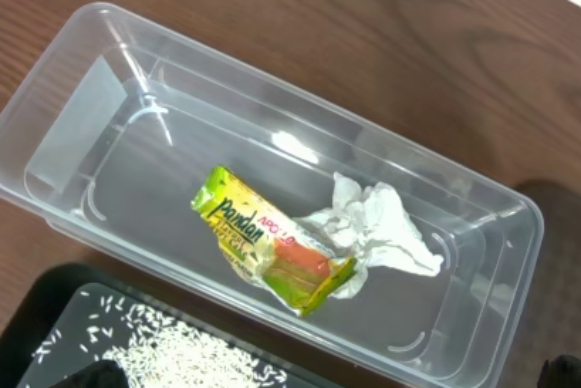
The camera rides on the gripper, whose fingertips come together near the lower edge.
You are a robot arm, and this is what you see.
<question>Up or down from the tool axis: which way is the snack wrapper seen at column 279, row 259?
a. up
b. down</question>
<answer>b</answer>
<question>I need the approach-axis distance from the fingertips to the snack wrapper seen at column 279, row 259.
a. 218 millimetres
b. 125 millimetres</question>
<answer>a</answer>
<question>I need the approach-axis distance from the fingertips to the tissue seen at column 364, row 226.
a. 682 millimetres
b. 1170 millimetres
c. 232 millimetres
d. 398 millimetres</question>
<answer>c</answer>
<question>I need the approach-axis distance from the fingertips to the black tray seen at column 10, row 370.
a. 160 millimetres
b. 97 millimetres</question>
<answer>a</answer>
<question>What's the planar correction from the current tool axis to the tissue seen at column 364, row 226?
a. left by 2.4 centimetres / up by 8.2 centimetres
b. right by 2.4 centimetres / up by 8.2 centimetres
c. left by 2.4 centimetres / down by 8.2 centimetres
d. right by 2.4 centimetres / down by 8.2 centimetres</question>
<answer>d</answer>
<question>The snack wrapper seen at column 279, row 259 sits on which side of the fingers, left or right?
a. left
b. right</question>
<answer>a</answer>
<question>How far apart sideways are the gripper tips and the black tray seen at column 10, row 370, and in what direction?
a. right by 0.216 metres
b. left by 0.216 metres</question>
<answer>b</answer>
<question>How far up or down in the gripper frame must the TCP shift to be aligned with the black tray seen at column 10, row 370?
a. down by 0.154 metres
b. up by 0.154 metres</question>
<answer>a</answer>
